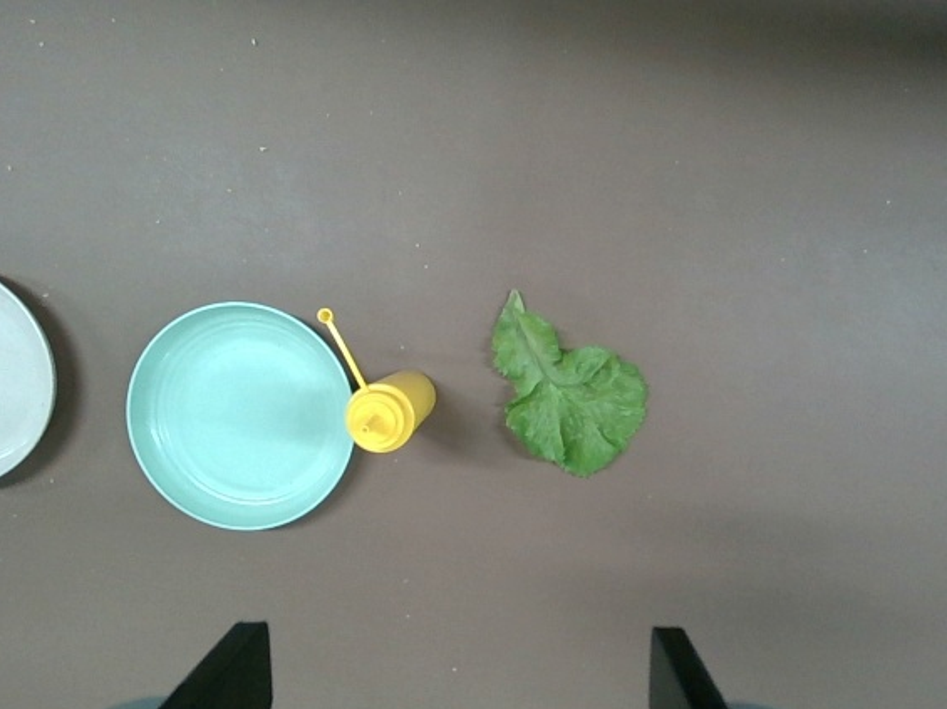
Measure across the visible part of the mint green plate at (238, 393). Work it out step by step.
Physical span ≈ 19.7 cm
Edge pixels: (235, 302), (242, 528)
Span in pixels = √((242 - 235)² + (528 - 302)²) = 226 px
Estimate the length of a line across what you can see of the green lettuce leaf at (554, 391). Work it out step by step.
Physical span ≈ 14.2 cm
Edge pixels: (493, 352), (629, 438)
Span in pixels = √((629 - 493)² + (438 - 352)²) = 161 px
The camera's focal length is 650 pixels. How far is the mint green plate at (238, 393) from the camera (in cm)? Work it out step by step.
Distance from the camera = focal length × physical span / span in pixels = 650 × 19.7 / 226 = 56.7 cm
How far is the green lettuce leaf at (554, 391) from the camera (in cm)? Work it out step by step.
Distance from the camera = focal length × physical span / span in pixels = 650 × 14.2 / 161 = 57.3 cm
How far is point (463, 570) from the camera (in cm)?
59.8
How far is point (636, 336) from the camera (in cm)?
57.6
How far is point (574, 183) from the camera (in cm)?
56.1
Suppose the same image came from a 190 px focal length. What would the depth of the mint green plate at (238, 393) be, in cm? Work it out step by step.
Distance from the camera = focal length × physical span / span in pixels = 190 × 19.7 / 226 = 16.6 cm
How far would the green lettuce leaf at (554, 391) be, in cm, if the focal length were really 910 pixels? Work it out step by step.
Distance from the camera = focal length × physical span / span in pixels = 910 × 14.2 / 161 = 80.3 cm
